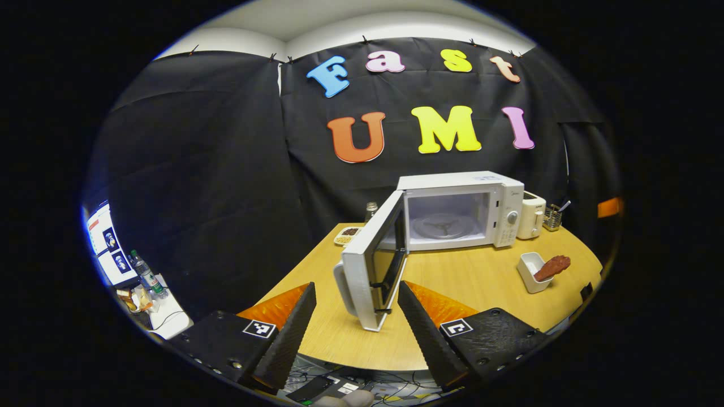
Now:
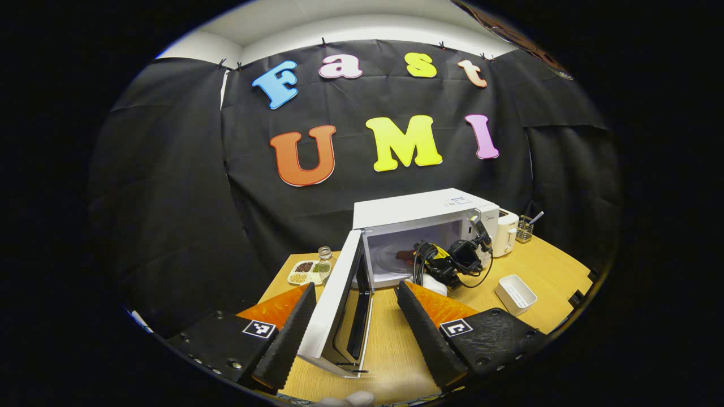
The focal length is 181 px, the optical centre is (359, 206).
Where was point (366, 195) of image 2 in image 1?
[411, 173]
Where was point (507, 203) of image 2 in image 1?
[542, 194]
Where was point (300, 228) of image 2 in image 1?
[350, 199]
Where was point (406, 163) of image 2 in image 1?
[448, 147]
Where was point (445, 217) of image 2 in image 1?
[475, 188]
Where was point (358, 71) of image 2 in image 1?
[401, 66]
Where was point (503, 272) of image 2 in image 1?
[525, 251]
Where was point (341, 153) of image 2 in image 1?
[390, 136]
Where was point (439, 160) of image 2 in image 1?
[478, 147]
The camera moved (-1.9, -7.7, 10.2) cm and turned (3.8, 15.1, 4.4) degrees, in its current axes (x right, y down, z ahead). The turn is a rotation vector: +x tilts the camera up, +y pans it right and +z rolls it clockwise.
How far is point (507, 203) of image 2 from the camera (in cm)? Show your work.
Same point in image 1: (542, 194)
Lens distortion: too large to triangulate
Depth by eye ≈ 81.6 cm
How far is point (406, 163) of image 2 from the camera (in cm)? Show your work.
Same point in image 1: (448, 147)
Lens distortion: too large to triangulate
Depth by eye ≈ 79.3 cm
